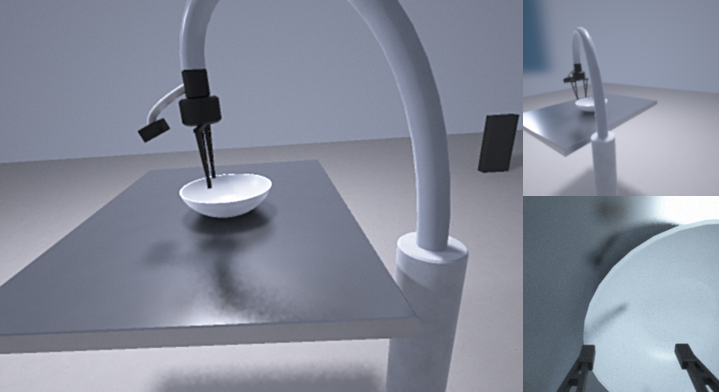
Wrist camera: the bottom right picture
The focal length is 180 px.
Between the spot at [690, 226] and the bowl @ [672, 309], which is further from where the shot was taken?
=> The bowl @ [672, 309].
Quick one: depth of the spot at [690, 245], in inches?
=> 5.9 in.
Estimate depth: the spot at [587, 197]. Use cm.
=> 15.1 cm.
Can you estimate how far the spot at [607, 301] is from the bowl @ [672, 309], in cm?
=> 7.6 cm.
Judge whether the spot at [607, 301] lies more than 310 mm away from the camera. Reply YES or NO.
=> NO.
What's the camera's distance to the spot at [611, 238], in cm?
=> 16.6 cm.
